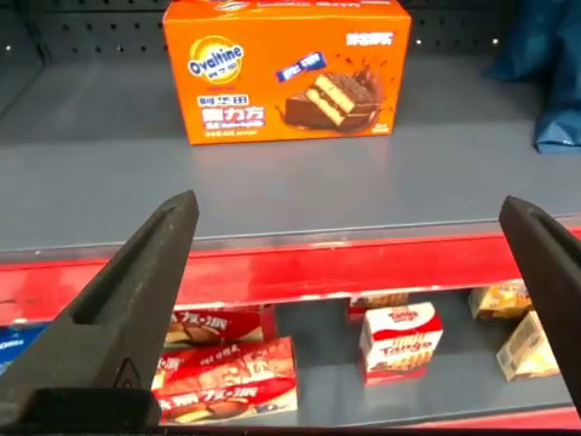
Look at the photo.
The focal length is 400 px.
How much distance separates the camera from the point at (251, 229)? 10.8 inches
what's the real distance the point at (167, 390) to the point at (240, 64) 16.2 inches
I'd like the distance from the camera to the point at (240, 64). 12.1 inches
Depth estimate for the point at (167, 390), please. 20.4 inches
